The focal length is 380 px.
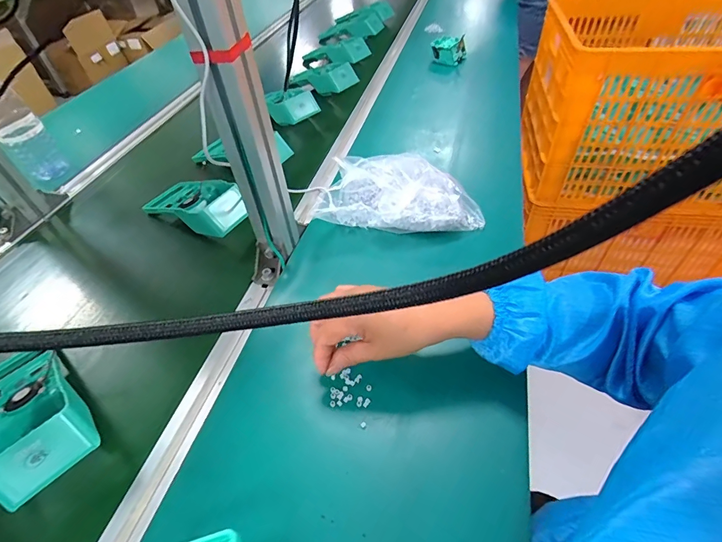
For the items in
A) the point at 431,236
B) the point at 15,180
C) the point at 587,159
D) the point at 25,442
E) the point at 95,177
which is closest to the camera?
the point at 25,442

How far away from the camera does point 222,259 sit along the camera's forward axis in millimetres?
539

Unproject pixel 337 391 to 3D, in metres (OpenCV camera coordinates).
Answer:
(-0.024, 0.122, 0.387)

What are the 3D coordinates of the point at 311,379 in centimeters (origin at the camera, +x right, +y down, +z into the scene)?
(-5.1, 11.3, 40.0)

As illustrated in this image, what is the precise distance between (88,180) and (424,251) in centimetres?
63.9

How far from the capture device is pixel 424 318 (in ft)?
1.109

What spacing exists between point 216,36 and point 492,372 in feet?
1.302

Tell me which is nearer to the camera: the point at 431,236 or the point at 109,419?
the point at 109,419

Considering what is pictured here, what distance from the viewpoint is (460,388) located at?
1.263ft

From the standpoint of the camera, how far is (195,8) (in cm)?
31.0

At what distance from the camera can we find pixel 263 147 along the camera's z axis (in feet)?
1.334

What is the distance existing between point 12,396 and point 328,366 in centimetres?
32.9

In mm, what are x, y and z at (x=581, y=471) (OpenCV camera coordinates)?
(325, 294, 567)

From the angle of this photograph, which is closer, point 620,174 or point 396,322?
point 396,322

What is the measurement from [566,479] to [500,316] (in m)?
0.395

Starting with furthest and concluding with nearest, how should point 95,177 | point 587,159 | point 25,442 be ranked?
point 587,159
point 95,177
point 25,442

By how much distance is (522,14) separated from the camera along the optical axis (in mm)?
1428

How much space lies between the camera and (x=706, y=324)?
26.7 cm

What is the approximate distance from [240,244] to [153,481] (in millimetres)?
315

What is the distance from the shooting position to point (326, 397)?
15.11 inches

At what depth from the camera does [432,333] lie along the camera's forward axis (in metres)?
0.339

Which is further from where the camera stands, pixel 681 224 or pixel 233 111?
pixel 681 224

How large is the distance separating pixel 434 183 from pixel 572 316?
28.1cm
